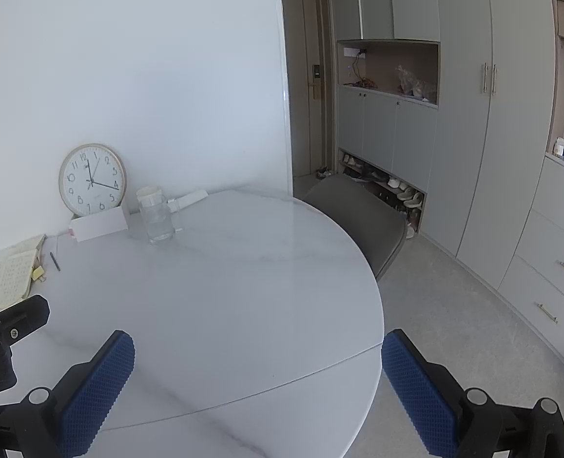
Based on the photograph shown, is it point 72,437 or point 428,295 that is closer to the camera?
point 72,437

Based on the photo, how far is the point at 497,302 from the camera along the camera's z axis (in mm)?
1490

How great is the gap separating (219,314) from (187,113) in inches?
27.00

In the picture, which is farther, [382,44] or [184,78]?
[382,44]

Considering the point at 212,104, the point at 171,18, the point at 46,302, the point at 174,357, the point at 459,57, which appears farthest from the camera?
the point at 459,57

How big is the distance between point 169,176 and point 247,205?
0.300m

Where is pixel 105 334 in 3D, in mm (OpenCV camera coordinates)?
(-374, 222, 531)

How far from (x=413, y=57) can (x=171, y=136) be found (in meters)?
1.953

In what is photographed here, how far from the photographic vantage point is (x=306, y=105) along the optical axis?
2.868m

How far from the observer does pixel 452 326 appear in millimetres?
1393

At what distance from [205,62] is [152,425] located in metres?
1.002

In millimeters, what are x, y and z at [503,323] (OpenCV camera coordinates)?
(1317, 516, 1349)

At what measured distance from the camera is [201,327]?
0.559m

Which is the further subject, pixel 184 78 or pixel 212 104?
pixel 212 104

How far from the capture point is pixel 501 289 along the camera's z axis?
1.475m

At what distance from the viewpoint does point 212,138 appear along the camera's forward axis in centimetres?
101.0

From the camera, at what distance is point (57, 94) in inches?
27.17

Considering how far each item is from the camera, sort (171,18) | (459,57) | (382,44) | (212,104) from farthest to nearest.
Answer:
(382,44)
(459,57)
(212,104)
(171,18)

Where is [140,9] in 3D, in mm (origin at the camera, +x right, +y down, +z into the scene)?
(-420, -704, 682)

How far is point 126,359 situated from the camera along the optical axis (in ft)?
0.315

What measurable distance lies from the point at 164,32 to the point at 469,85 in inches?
63.45

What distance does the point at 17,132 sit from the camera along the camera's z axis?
2.195 feet

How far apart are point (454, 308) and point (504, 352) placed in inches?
16.38
